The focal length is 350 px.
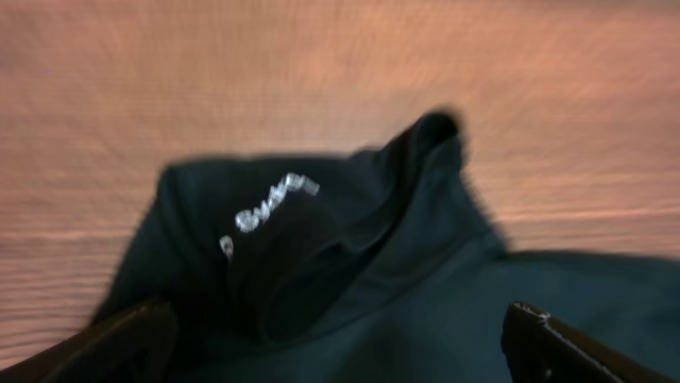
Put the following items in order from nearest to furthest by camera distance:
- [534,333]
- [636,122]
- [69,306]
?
[534,333] → [69,306] → [636,122]

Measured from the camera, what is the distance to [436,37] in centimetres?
21.7

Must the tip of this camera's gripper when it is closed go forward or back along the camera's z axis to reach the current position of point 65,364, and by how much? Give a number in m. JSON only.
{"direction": "back", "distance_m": 0.036}

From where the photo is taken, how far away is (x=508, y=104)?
8.36 inches

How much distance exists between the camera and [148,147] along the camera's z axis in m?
0.17

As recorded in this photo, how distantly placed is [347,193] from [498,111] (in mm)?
111

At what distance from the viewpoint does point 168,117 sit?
0.17 metres

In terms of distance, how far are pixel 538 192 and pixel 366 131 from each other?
0.11 metres

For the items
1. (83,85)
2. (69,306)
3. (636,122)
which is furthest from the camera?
(636,122)

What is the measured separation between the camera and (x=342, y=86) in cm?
19.5

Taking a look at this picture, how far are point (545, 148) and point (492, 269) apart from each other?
8.7 cm

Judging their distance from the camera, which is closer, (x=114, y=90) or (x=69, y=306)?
(x=69, y=306)

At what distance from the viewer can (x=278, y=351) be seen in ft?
0.48

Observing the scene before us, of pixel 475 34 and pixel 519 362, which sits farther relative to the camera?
pixel 475 34

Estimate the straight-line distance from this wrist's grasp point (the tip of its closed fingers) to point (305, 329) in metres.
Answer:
0.06

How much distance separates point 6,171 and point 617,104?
347mm

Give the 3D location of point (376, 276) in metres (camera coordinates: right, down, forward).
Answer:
(0.016, 0.039, 0.161)

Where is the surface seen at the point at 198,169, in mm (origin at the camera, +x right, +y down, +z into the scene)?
(-69, -11, 166)

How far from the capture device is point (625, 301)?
18.5 centimetres

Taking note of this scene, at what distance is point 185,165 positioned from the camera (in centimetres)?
16.7

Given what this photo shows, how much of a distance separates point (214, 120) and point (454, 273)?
145 millimetres

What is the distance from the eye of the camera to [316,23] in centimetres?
20.4

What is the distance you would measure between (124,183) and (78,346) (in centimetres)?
11.5

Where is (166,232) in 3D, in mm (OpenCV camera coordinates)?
(-79, 18, 155)

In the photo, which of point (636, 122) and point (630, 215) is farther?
point (636, 122)

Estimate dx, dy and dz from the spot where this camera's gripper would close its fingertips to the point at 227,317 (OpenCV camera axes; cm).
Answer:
(-4.7, 1.9, 5.0)

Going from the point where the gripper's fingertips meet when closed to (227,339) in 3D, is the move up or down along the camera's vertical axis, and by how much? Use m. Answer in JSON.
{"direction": "down", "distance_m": 0.028}
